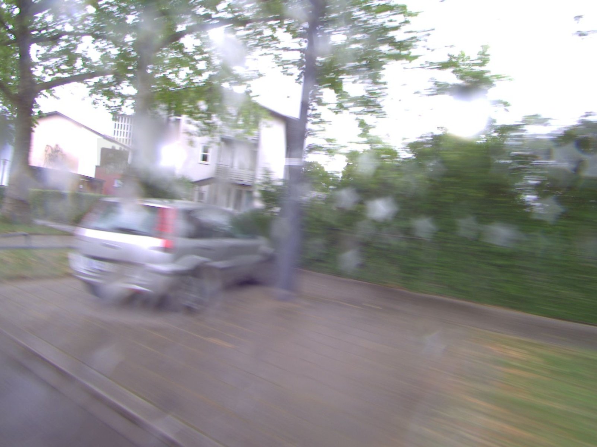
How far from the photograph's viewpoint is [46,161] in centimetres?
6702

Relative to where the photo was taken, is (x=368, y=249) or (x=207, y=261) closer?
(x=207, y=261)

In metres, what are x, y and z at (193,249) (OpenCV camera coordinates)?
(-1.44, 0.34, 5.17)

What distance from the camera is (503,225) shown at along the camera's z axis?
25.1 feet

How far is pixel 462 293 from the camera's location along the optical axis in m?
8.00

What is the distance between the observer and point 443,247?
838cm

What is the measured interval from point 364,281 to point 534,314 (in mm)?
3858

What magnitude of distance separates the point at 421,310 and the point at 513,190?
362 cm

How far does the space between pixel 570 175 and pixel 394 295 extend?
165 inches

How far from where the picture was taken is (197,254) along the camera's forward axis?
5257 millimetres

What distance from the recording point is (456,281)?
26.7 ft

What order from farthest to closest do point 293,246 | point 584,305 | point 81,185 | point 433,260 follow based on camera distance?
point 81,185 → point 433,260 → point 584,305 → point 293,246

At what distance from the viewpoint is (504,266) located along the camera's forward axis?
7.54 metres

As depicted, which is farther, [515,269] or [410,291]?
[410,291]

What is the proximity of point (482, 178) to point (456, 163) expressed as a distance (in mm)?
1046

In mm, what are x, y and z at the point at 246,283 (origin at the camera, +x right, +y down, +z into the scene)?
(-1104, 1229, 7894)

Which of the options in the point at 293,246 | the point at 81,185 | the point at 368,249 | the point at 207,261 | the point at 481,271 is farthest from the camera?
the point at 81,185

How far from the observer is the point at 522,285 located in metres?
7.36

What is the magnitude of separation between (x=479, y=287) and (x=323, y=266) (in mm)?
4076

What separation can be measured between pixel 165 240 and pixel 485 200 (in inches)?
265

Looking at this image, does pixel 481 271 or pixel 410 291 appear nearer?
pixel 481 271

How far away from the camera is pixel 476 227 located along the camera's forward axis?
8.03m

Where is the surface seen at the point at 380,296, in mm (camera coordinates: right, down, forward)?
(1742, 1493, 7679)
